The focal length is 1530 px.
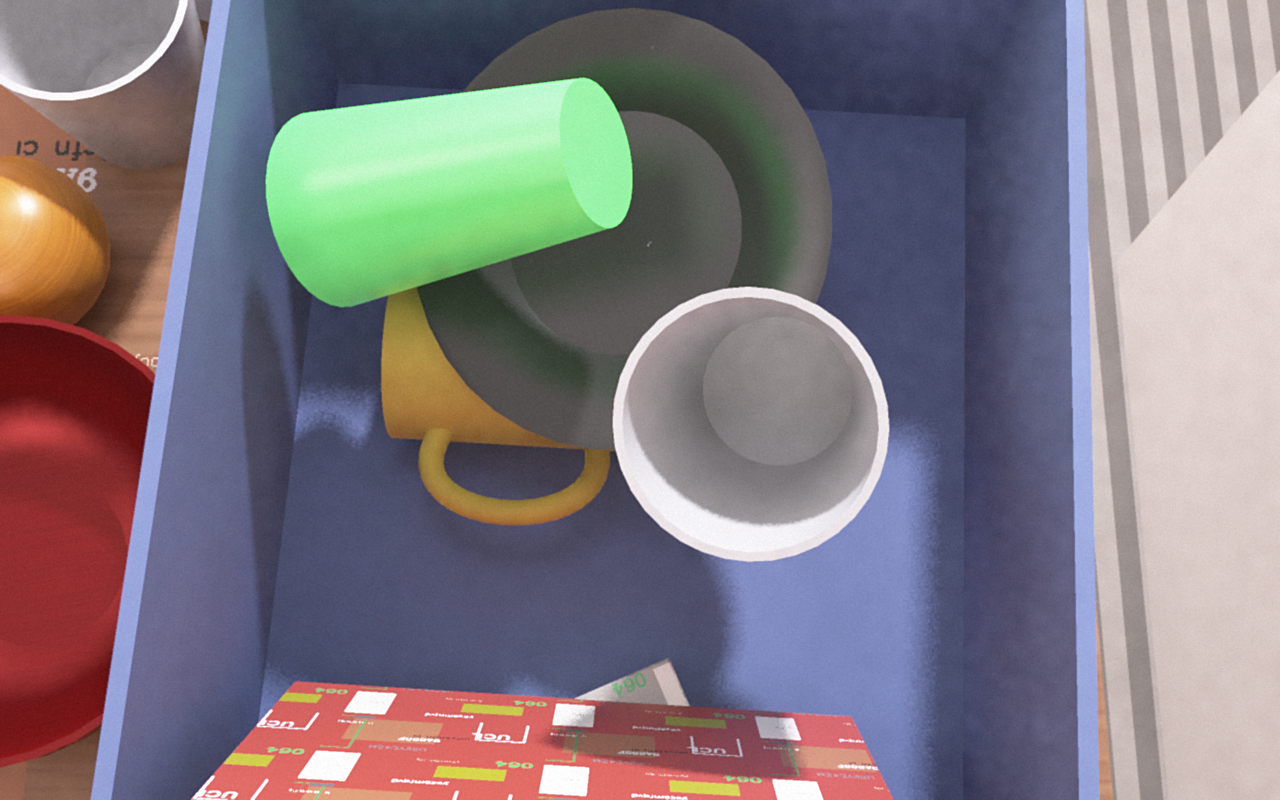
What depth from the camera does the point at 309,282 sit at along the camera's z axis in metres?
0.547

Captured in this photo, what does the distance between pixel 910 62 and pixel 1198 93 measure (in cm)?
107.6

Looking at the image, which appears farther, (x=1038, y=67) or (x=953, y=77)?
(x=953, y=77)

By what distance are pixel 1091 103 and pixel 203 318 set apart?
127.9 centimetres

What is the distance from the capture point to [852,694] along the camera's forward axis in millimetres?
628

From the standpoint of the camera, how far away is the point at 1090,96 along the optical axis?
1.601 meters

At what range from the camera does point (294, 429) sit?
0.656m

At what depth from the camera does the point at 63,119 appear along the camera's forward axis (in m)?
0.624

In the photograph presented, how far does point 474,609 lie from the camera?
2.089 feet

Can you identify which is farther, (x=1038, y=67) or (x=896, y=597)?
(x=896, y=597)

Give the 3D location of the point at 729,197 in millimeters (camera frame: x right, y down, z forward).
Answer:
(33, -76, 569)

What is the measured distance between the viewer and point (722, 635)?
0.634 metres

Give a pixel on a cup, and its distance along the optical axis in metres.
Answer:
(443, 185), 0.512 metres

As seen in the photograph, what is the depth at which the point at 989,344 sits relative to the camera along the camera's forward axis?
618 mm

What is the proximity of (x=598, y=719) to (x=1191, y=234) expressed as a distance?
3.147 feet

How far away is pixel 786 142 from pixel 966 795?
0.270 metres

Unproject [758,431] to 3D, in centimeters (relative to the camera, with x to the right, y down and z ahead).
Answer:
(4.3, 1.1, 54.9)

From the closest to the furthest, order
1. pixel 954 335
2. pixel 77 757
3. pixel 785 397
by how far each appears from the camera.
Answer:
pixel 785 397 → pixel 77 757 → pixel 954 335
